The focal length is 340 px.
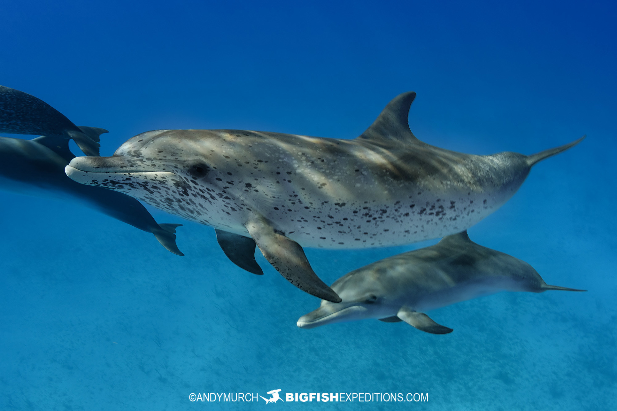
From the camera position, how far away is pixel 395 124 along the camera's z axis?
4.34 m

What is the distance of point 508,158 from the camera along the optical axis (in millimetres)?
4383

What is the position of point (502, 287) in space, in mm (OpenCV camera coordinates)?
(2838, 1202, 5035)

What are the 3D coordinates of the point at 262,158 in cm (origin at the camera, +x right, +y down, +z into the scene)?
(-37, -38, 277)

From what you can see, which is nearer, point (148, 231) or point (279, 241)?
point (279, 241)

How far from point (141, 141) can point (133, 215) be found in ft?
11.0

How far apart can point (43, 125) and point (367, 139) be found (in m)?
5.04

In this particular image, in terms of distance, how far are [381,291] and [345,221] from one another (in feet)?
5.68

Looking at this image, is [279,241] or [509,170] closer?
[279,241]

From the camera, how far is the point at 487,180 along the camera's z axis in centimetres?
396

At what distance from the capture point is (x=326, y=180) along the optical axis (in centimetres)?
287

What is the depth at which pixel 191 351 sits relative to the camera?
8.18 m

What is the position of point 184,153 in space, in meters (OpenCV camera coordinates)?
(-0.96, -0.40, 2.66)

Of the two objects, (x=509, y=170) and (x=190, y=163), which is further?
(x=509, y=170)

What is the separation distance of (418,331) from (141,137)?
7052mm

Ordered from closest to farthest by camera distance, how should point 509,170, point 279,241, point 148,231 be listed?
point 279,241 < point 509,170 < point 148,231

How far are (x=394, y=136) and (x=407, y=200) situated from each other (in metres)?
1.30

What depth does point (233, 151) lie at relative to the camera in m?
2.74

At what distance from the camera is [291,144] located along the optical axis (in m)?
2.99

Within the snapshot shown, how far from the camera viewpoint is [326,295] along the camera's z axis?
90.0 inches

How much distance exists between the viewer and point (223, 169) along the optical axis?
2666 mm

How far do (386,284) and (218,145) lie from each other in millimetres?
2785

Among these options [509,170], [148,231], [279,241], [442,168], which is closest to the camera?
[279,241]
